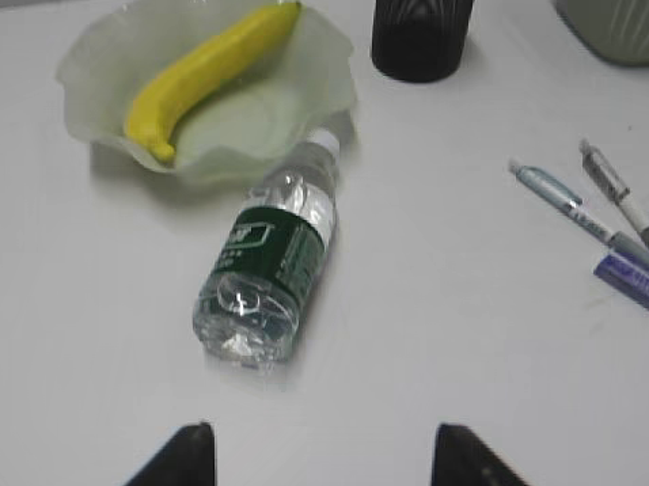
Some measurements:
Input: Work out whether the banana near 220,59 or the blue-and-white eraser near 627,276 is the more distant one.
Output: the banana
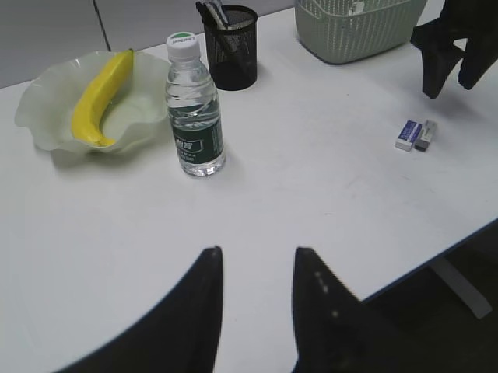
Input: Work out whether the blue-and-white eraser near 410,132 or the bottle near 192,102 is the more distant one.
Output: the blue-and-white eraser
